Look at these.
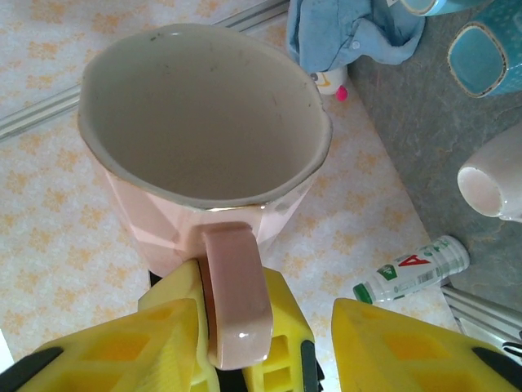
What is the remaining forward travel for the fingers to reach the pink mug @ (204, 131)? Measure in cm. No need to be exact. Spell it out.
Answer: six centimetres
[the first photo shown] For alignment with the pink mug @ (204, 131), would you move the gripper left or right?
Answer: left
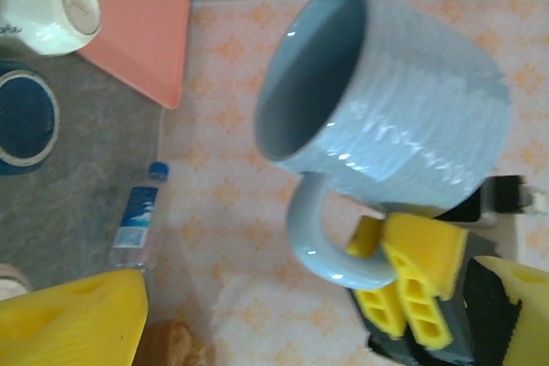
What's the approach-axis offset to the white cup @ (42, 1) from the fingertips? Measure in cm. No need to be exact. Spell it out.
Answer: twenty-two centimetres
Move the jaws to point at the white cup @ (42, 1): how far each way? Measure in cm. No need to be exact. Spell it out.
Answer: nineteen centimetres to the left / three centimetres up
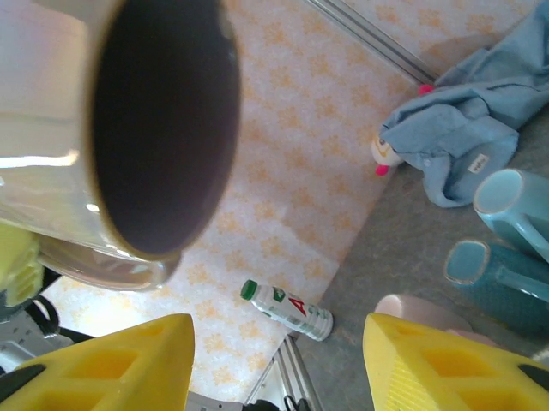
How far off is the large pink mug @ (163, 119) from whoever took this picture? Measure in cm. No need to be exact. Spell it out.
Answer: thirteen centimetres
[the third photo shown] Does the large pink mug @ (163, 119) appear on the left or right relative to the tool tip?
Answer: left
